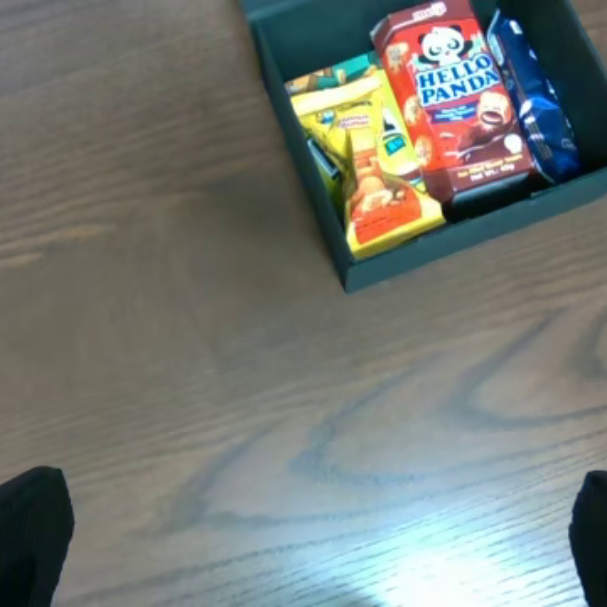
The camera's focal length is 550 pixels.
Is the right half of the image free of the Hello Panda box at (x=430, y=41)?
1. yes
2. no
2
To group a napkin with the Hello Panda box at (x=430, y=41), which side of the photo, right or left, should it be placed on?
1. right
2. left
1
